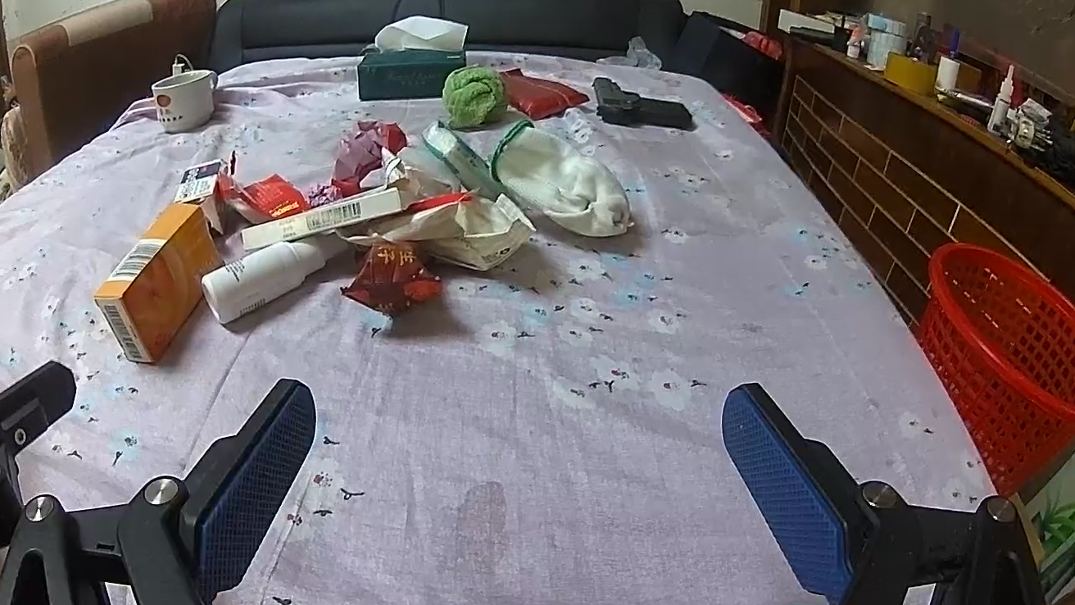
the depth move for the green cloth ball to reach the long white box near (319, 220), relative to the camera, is closer
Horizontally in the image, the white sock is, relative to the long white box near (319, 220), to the right.
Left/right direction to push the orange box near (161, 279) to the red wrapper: right.
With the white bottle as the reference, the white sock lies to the right in the picture.
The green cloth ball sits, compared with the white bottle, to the right in the photo.
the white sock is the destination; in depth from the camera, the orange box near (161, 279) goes farther
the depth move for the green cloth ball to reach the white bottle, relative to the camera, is closer
